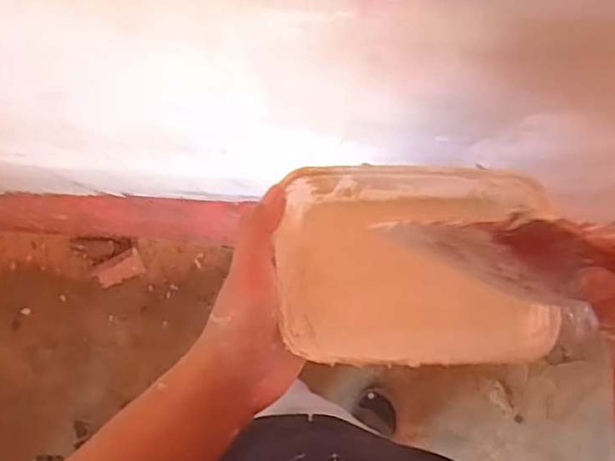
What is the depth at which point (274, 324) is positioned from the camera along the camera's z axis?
1.159ft

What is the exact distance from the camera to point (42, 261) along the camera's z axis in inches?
59.56

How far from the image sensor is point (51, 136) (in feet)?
2.64

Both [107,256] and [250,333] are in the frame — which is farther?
[107,256]

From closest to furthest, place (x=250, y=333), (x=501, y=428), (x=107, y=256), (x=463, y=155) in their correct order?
(x=250, y=333) < (x=463, y=155) < (x=501, y=428) < (x=107, y=256)

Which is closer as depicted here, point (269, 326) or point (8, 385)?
point (269, 326)

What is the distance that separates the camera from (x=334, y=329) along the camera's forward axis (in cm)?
38.9

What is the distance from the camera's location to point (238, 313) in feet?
1.14

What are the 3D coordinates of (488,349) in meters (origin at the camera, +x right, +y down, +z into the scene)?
(0.112, 0.074, 0.355)

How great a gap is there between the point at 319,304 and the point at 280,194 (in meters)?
0.09

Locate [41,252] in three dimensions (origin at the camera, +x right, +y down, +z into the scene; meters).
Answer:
(-0.668, 0.056, 1.508)

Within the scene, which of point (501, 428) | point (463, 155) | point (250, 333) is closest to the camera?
point (250, 333)

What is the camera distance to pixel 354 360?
0.35 meters

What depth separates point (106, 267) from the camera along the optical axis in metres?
1.51

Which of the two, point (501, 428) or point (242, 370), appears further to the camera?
point (501, 428)

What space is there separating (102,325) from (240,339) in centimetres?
129.9

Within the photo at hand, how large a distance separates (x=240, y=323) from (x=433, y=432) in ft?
3.89

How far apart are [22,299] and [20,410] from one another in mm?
278

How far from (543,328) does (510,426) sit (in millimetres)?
1105

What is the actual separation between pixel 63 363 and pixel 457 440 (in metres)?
1.01

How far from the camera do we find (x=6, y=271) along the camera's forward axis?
1522 mm

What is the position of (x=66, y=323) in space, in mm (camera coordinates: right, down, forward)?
(-611, 237, 1526)

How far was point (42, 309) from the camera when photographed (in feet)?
5.00
